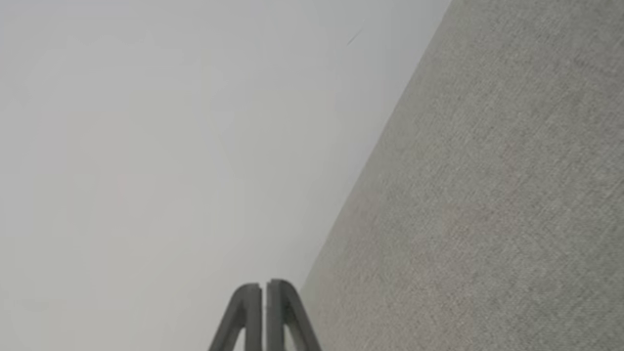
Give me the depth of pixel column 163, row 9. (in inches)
Maybe 20.3 inches.
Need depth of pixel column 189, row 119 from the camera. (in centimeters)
Looks like 54.6 centimeters.
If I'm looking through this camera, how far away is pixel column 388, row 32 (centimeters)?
It's roughly 56.7 centimeters from the lens.
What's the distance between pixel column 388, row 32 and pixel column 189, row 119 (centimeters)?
approx 24.4 centimeters
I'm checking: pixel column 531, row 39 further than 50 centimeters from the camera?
no
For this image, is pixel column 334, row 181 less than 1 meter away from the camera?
yes
